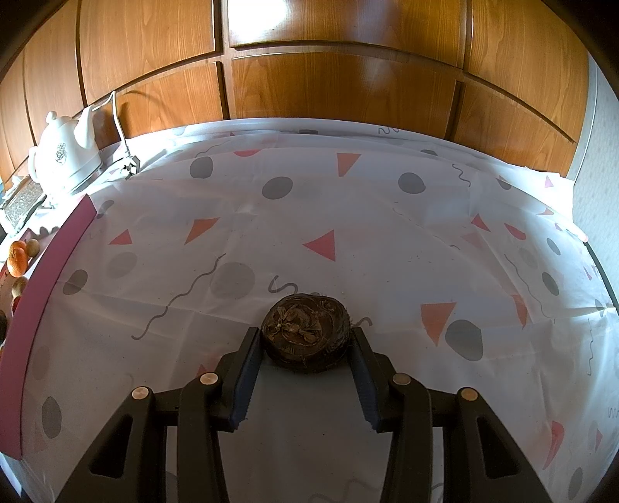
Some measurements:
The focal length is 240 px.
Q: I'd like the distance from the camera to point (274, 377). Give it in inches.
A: 4.3in.
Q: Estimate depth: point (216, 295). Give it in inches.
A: 5.5in.
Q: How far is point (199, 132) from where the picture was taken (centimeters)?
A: 31.7cm.
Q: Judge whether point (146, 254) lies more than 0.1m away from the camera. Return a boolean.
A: True
